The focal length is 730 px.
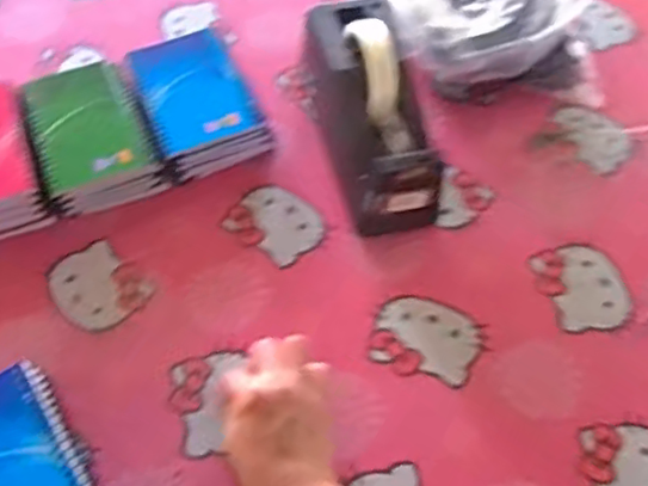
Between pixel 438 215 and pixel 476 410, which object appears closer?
pixel 476 410

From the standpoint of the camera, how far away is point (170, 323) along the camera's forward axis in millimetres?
597

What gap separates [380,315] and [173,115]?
9.99 inches

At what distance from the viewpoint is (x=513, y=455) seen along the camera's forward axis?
0.574m

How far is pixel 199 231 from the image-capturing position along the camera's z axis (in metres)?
0.632

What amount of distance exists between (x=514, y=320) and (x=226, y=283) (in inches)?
9.45

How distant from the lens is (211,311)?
0.603 m

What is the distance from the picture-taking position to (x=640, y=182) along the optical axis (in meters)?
0.714

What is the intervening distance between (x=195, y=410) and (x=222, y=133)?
238 millimetres

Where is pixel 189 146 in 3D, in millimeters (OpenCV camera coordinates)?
(-120, -86, 639)

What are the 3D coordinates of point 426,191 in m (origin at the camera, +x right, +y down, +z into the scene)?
(0.083, -0.043, 0.613)

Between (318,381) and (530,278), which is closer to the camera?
(318,381)

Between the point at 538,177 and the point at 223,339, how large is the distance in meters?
0.333

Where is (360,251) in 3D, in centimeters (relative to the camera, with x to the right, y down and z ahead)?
(3.1, 0.7, 64.9)

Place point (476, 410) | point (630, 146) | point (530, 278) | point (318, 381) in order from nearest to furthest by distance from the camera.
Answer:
point (318, 381) → point (476, 410) → point (530, 278) → point (630, 146)

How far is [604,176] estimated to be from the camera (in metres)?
0.714

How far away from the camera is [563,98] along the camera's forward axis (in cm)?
76.0

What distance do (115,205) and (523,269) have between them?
35.8 cm

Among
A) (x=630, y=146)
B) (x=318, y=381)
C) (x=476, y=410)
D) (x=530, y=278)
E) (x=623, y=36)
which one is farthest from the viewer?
(x=623, y=36)

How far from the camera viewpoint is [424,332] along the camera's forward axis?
0.614 meters

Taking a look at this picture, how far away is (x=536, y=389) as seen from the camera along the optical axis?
600 millimetres

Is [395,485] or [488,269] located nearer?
[395,485]
